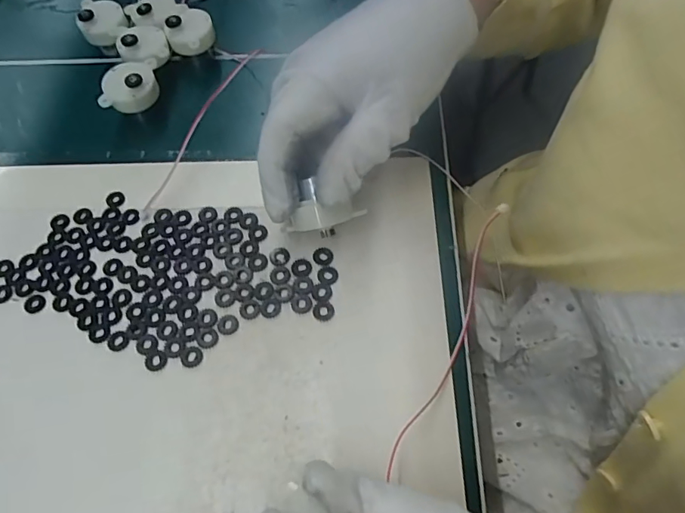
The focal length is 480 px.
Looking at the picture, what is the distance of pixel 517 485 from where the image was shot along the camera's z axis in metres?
0.31

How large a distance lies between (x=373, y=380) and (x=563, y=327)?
0.11 meters

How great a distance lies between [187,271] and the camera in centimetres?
25.8

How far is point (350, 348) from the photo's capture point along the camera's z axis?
237 mm

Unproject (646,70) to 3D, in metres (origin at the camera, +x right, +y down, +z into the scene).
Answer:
(0.119, -0.073, 0.194)

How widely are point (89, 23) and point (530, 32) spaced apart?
0.29m

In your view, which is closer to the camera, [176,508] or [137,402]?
[176,508]

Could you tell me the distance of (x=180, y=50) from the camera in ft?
1.06

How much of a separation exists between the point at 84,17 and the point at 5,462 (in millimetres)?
278

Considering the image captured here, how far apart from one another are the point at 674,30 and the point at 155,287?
0.835 ft

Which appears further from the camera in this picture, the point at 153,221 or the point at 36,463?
the point at 153,221

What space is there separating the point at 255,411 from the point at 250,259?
0.08 meters

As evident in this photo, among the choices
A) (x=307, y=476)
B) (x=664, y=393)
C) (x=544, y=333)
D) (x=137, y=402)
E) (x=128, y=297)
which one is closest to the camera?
(x=307, y=476)

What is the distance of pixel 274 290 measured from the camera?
0.821 feet

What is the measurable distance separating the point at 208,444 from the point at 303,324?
7.0cm

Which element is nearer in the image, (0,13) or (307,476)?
(307,476)

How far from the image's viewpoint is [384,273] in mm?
257

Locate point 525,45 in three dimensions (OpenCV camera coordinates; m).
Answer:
(0.122, -0.141, 0.329)

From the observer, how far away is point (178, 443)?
0.711 ft

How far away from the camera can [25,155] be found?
0.30 metres

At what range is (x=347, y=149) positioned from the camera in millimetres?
230

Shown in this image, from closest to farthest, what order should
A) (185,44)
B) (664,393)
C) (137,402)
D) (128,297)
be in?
(664,393), (137,402), (128,297), (185,44)

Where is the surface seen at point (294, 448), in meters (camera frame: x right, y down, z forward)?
(-0.021, 0.086, 0.215)
